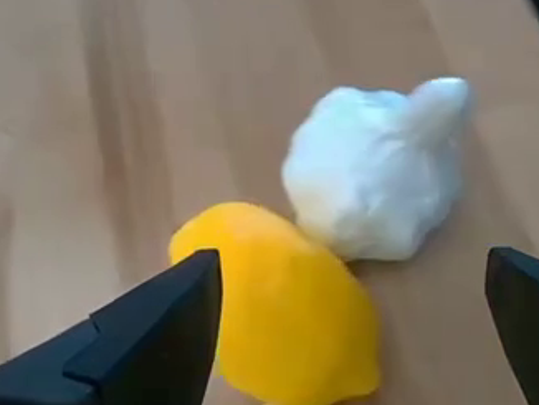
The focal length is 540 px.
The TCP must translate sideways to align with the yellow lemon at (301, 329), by 0.4 inches left.
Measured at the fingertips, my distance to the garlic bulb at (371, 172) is 1.9 inches.
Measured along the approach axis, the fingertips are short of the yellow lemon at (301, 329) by 0.6 inches.
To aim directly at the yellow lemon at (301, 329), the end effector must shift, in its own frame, down.
